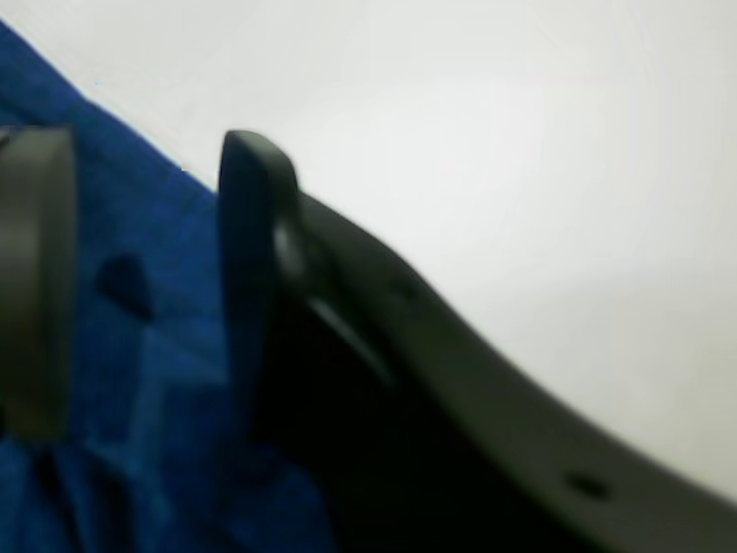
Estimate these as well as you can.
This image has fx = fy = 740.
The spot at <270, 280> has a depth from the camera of 89 mm.
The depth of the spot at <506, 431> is 67 mm.
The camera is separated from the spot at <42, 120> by 180 mm.
